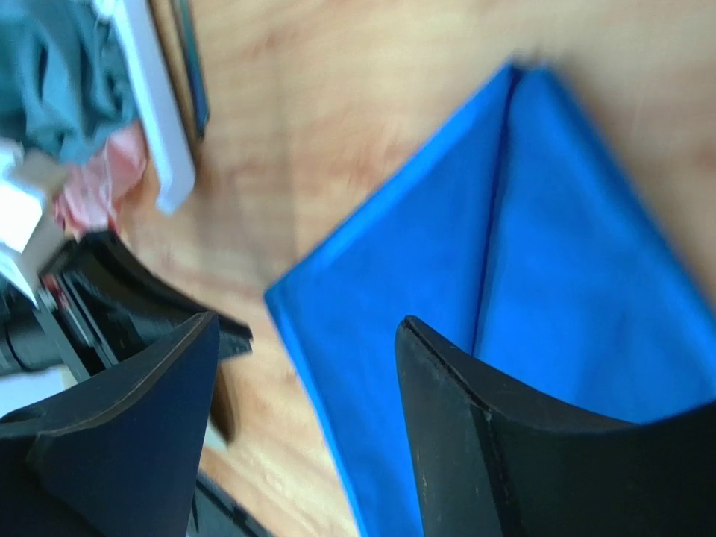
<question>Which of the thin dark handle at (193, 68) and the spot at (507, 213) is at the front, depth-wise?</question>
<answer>The spot at (507, 213) is closest.</answer>
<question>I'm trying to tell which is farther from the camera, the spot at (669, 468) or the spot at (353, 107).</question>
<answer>That's the spot at (353, 107).</answer>
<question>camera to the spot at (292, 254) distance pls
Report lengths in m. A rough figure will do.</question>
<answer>I'd say 0.33 m.</answer>
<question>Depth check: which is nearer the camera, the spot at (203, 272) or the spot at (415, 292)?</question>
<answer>The spot at (415, 292) is closer.</answer>
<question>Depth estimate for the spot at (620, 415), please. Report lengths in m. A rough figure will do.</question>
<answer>The spot at (620, 415) sits about 0.21 m away.</answer>
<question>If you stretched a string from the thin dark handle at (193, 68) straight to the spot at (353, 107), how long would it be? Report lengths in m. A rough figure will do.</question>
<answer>Looks like 0.16 m.</answer>
